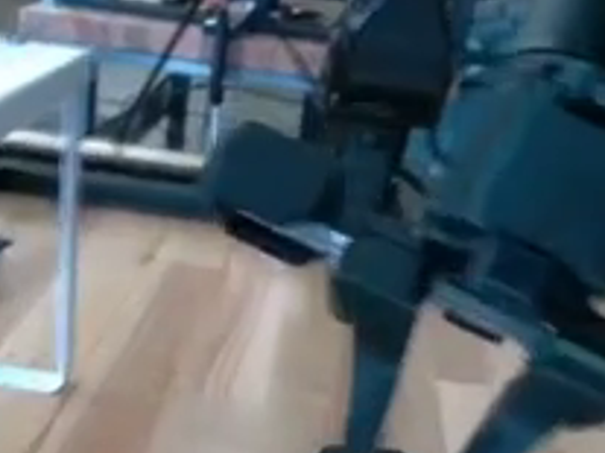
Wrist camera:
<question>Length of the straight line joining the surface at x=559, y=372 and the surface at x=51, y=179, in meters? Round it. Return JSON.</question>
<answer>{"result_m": 0.53}</answer>
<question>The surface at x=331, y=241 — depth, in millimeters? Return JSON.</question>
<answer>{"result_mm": 297}</answer>
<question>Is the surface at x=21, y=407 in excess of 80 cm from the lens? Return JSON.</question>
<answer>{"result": false}</answer>
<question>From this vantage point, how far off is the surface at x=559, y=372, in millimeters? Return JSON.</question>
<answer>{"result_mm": 274}</answer>
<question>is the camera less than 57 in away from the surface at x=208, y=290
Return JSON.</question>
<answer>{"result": true}</answer>
